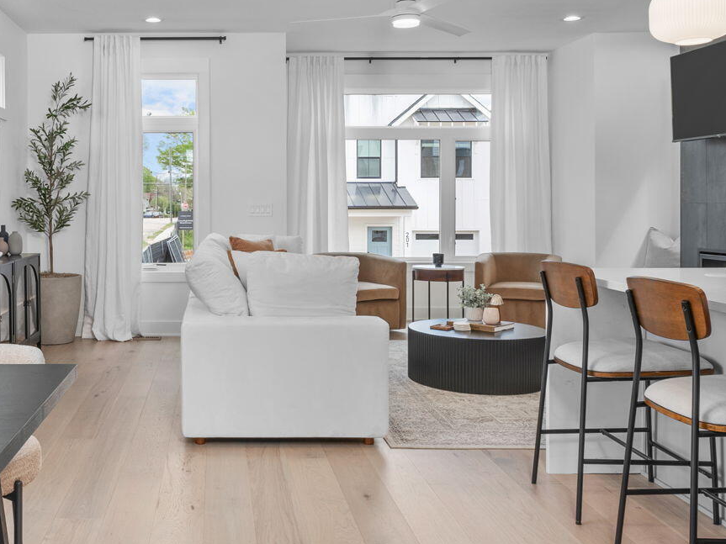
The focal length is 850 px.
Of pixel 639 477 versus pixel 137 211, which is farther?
pixel 137 211

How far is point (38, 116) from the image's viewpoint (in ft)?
22.3

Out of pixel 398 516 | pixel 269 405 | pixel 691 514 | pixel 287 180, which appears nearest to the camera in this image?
pixel 691 514

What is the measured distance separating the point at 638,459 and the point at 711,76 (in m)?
3.73

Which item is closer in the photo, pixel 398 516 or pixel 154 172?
pixel 398 516

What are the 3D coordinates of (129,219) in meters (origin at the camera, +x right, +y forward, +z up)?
(-1.97, 6.90, 0.45)

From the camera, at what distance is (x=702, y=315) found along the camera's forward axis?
2.57m

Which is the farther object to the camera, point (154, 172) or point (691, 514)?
point (154, 172)

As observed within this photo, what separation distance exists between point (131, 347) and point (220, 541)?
3.96 metres

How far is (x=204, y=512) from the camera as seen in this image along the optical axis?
124 inches

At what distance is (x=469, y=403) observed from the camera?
503 cm

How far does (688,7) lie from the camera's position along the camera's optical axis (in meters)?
3.52

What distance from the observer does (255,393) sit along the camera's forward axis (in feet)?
13.2

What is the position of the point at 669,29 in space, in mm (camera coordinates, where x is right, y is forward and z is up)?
(1219, 3631, 1002)

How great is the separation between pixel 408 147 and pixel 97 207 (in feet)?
10.5

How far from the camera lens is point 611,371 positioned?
10.6 ft

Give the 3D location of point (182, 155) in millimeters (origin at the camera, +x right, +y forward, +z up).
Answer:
(-1587, 7185, 1023)

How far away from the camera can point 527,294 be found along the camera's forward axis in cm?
701

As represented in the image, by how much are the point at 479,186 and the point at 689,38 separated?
5016mm

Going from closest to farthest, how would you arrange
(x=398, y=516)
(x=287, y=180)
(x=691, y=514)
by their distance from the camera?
(x=691, y=514), (x=398, y=516), (x=287, y=180)

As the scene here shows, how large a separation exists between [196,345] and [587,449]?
176 cm

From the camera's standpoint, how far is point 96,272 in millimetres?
6884

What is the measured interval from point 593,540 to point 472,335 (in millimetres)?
2097
